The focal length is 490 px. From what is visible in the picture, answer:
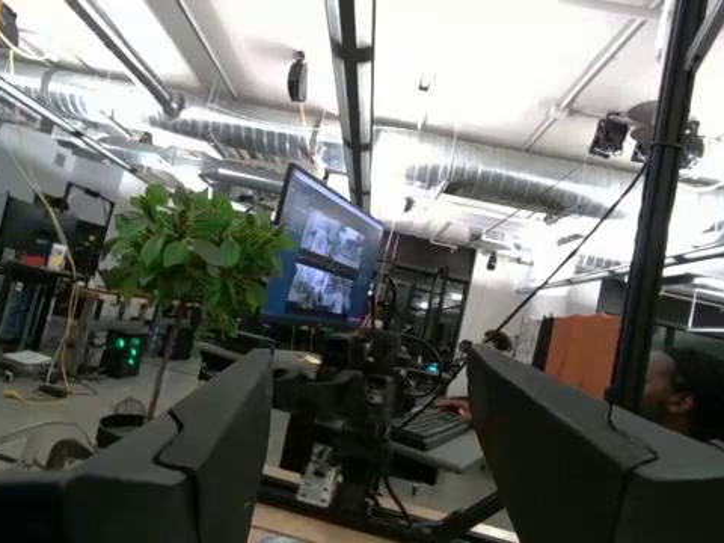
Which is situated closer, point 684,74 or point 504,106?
point 684,74

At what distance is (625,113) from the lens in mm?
3766

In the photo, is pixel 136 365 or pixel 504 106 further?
pixel 136 365

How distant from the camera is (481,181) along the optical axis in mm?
4318

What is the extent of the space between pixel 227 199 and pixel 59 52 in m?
4.83

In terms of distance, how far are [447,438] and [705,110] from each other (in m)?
3.33

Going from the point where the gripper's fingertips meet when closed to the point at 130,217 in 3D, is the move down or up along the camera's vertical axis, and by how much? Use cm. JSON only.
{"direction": "up", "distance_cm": 8.3}

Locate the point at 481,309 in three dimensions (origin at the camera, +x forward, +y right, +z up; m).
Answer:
(5.257, 1.245, -0.406)

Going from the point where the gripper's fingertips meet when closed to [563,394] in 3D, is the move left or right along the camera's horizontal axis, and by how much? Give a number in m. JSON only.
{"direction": "right", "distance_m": 0.032}

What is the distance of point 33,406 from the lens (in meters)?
3.19

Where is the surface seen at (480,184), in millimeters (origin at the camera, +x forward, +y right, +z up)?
(4350, 1015, 753)

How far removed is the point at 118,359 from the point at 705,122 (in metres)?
5.14

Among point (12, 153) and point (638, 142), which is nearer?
point (638, 142)

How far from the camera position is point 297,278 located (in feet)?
4.46

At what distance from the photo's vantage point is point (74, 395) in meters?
3.62

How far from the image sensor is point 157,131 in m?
4.93

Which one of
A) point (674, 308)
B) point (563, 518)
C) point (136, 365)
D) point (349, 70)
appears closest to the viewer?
point (563, 518)

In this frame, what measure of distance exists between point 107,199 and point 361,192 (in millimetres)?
3129

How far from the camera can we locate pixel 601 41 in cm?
312.7

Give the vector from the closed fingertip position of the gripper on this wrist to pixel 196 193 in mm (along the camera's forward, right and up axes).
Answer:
(460, -199, 113)

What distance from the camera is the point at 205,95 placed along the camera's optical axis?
444.0 cm

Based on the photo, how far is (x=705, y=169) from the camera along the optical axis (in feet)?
12.76

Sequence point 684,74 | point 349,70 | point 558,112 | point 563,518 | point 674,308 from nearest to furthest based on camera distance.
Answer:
point 563,518
point 684,74
point 349,70
point 558,112
point 674,308

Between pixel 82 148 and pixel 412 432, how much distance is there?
548.8 cm

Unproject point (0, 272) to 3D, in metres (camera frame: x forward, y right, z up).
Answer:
(3.630, -2.882, -0.005)

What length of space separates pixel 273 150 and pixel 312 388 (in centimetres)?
421.6

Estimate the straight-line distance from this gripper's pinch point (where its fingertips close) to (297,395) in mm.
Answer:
523
